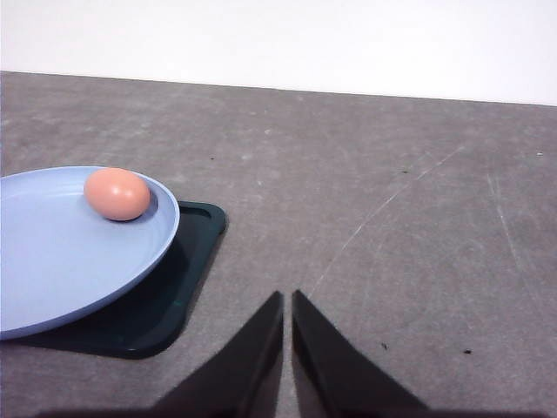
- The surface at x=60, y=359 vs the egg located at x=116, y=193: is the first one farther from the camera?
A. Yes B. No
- B.
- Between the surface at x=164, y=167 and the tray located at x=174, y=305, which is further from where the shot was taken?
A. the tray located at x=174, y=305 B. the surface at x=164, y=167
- B.
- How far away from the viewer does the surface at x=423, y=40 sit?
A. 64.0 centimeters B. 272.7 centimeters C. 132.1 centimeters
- A.
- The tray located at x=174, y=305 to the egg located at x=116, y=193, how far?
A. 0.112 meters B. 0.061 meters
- A.
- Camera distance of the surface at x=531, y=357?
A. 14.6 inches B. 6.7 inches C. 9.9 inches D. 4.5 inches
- C.
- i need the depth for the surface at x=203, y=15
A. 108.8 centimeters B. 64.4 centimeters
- B.
